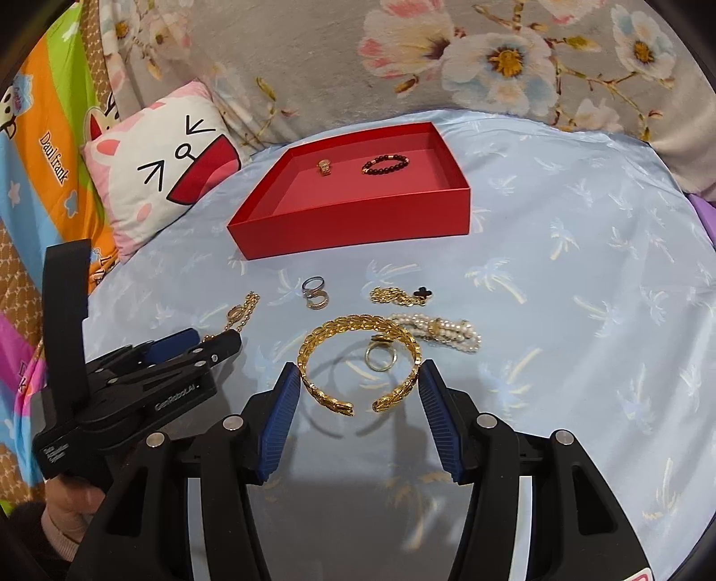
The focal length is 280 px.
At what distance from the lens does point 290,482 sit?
132mm

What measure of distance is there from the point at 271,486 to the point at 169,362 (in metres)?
0.092

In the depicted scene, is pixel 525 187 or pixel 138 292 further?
pixel 138 292

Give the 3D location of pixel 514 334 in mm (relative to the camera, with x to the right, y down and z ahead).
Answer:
(105, 23, 166)

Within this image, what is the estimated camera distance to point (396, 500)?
0.117m

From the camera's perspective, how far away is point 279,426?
86 millimetres

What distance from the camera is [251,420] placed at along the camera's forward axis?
0.080 meters

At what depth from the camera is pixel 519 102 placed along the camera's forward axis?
35.3 centimetres

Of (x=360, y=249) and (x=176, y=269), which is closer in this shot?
(x=360, y=249)

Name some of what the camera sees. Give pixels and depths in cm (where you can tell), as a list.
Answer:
- gold ring (323,167)
- pearl bracelet (441,331)
- floral blanket (492,63)
- red tray (358,228): 25.0 cm
- gold cuff bracelet (358,331)
- dark bead bracelet (385,164)

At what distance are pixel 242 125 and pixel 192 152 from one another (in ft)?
0.561

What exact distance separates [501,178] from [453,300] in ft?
0.700

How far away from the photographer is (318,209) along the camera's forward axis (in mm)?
235

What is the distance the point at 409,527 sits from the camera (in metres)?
0.105

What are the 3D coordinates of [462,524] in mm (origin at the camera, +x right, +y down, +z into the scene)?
(52, 113, 99)

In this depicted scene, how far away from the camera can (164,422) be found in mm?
99

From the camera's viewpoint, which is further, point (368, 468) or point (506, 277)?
point (506, 277)

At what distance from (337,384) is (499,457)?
125 mm
